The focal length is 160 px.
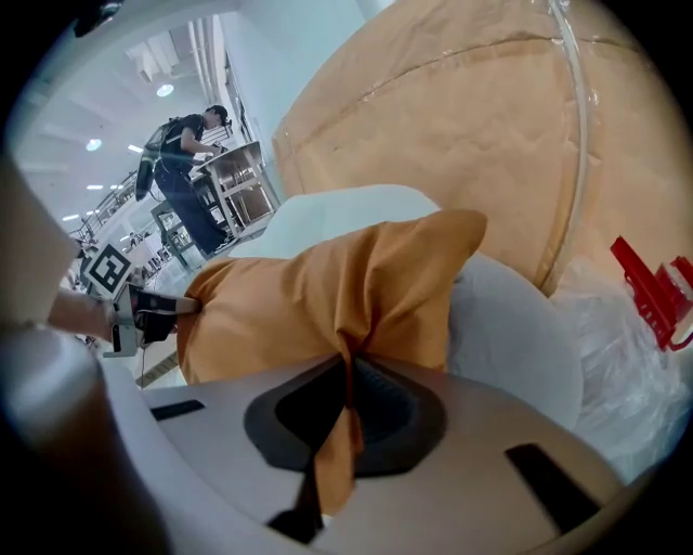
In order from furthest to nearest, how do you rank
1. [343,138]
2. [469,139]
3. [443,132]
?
[343,138] > [443,132] > [469,139]

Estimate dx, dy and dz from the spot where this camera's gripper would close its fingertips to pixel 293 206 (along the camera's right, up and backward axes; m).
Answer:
(-0.111, 0.196, -0.228)

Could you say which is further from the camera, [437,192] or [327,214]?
[437,192]

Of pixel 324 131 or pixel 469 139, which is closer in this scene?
pixel 469 139

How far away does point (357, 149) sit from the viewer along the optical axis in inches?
19.39

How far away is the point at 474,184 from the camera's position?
276 millimetres

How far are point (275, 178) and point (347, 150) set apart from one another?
42.41 inches

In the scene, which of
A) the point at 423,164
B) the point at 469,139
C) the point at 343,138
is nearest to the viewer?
the point at 469,139

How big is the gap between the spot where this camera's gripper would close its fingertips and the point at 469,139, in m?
0.43

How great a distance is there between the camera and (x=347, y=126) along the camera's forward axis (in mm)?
461

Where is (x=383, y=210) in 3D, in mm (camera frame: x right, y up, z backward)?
(49, 82, -208)

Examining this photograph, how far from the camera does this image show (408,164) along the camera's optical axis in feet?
1.25

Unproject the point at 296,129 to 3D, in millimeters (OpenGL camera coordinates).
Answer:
(-287, 795, -717)

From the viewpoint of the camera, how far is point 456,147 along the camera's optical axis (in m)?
0.26

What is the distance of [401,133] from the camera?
343mm

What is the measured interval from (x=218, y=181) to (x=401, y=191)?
1.65 metres

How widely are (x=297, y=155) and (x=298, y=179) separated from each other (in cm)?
17.6

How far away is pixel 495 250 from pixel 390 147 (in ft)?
1.29

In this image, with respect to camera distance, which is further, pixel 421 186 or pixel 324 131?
pixel 324 131

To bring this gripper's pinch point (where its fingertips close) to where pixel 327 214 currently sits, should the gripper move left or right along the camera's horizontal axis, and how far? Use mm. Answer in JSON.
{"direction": "left", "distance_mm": 28}

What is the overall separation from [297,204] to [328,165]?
499 mm

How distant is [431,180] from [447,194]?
0.183 feet

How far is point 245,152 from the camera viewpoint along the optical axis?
108.9 centimetres

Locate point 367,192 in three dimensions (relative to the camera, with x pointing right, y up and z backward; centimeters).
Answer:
(3.0, 11.9, -23.0)

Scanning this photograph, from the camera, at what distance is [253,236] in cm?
137.8

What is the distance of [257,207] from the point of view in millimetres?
2306
